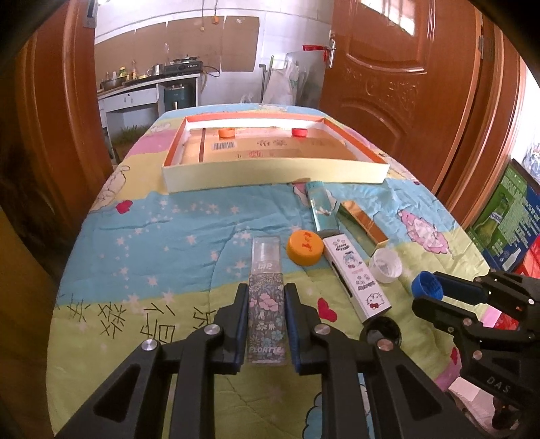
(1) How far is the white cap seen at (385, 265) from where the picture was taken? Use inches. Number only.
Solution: 6.2
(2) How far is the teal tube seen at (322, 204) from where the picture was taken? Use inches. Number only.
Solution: 8.0
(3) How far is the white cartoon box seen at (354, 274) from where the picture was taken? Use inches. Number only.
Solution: 5.7
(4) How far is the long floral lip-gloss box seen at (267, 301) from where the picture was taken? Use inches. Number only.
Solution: 4.2
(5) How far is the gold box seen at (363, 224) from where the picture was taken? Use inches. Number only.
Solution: 7.0
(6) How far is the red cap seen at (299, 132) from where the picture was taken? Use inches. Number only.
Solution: 13.4
